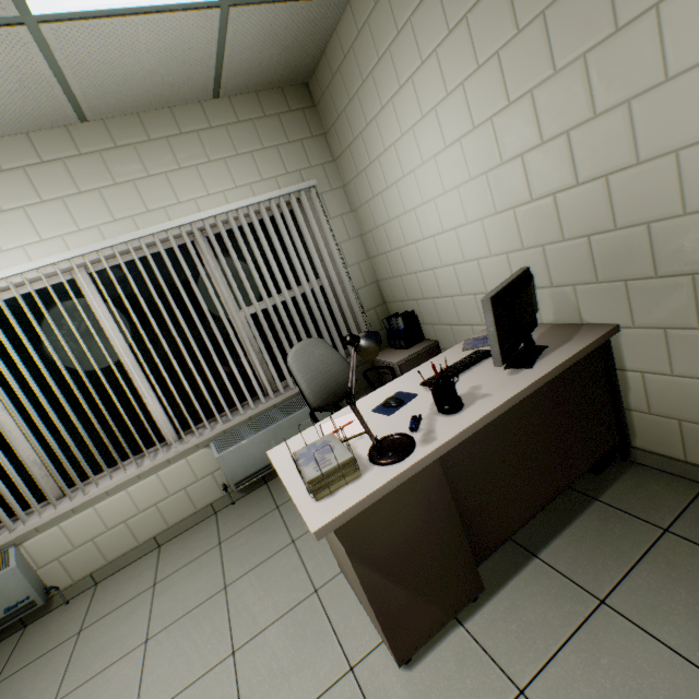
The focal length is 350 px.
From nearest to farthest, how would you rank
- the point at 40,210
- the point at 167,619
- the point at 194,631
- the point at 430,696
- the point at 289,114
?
the point at 430,696 < the point at 194,631 < the point at 167,619 < the point at 40,210 < the point at 289,114

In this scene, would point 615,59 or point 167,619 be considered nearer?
point 615,59

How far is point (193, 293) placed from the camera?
3.17m

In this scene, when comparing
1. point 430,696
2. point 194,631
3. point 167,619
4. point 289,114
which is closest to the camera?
point 430,696

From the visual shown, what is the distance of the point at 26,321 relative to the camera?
2707mm

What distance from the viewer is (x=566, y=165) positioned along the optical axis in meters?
1.70

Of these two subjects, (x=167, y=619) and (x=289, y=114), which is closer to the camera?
(x=167, y=619)

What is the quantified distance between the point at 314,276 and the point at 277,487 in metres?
1.98

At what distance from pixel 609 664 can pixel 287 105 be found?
13.7 ft

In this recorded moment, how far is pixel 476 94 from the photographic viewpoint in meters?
1.94

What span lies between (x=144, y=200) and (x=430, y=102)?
7.47 ft

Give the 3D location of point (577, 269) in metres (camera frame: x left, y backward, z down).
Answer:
(-1.22, -1.87, -0.43)

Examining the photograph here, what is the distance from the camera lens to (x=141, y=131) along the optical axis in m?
2.77

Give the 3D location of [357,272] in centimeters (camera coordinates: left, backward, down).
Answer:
(-8, -362, -80)

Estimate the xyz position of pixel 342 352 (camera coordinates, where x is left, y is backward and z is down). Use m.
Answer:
(0.07, -3.47, 0.03)

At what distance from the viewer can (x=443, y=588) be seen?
153 centimetres

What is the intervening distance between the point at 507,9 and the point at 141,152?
2654mm

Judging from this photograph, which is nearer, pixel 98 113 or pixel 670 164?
pixel 670 164

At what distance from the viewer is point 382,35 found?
91.0 inches

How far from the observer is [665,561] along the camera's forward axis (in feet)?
4.96

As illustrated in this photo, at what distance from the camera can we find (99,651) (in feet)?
7.20

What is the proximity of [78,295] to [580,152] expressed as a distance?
3516 millimetres

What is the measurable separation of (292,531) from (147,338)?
6.63ft
